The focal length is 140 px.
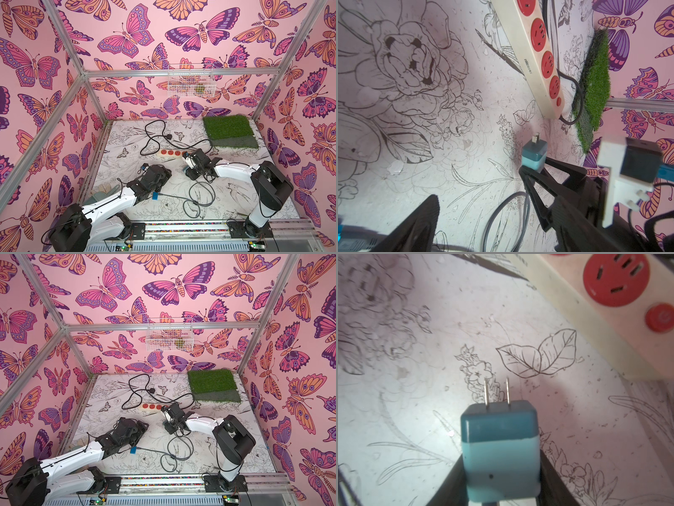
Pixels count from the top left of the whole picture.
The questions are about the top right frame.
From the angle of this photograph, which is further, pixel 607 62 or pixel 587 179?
pixel 607 62

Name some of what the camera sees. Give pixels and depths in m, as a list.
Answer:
- teal-and-pale charger cube (533, 156): 0.202 m

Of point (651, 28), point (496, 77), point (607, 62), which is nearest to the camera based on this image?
point (496, 77)

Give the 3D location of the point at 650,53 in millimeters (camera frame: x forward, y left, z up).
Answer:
(503, -483, 229)

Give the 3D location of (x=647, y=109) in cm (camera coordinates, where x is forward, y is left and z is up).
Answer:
(67.6, -63.2, 7.1)

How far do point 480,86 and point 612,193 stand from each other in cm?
18.4

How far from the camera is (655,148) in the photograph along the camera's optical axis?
0.14 meters

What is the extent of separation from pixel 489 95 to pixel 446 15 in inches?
3.40

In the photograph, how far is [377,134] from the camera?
10.3 cm

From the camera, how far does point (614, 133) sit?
70.8 cm

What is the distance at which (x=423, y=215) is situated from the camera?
0.07 m

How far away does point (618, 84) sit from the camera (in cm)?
66.0

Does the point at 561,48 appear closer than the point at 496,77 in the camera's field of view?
No

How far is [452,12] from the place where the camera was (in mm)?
129

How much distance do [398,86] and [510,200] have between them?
23.6 cm

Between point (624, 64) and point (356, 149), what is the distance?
773mm

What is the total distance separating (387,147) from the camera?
0.356 feet

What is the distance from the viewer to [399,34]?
10.2 centimetres
